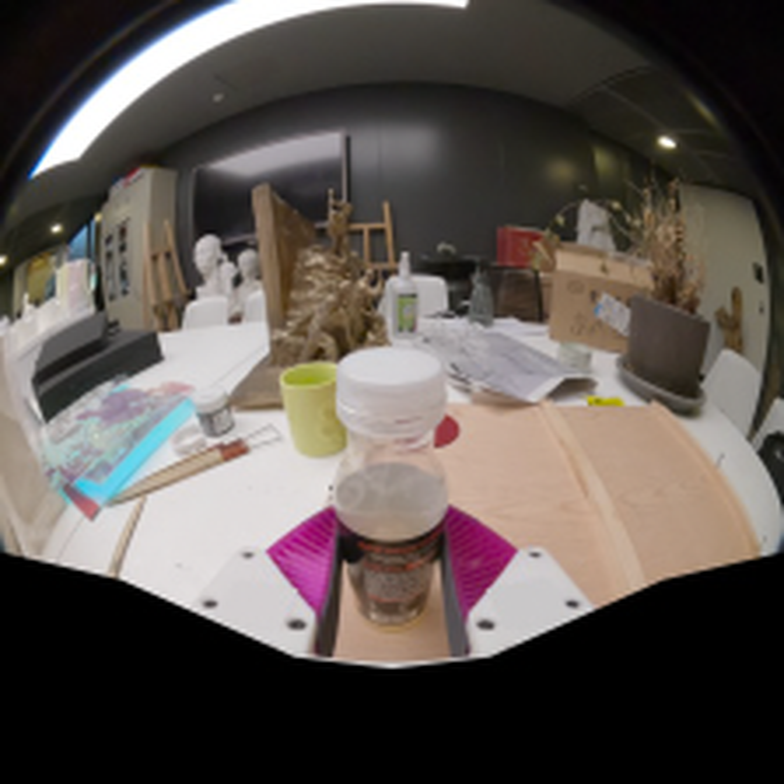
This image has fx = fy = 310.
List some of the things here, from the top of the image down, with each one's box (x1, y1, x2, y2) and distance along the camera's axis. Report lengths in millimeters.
- wooden board: [252, 186, 315, 329], 518 mm
- gold sculpture: [273, 192, 388, 368], 486 mm
- cardboard box: [497, 228, 542, 266], 1777 mm
- white bust sculpture: [192, 234, 224, 298], 1917 mm
- cardboard box: [550, 245, 651, 354], 694 mm
- white bust sculpture: [238, 248, 262, 312], 2193 mm
- white bust sculpture: [217, 259, 238, 315], 2158 mm
- small white jar: [556, 343, 592, 374], 561 mm
- green cup: [280, 364, 346, 458], 326 mm
- small white jar: [192, 388, 234, 438], 392 mm

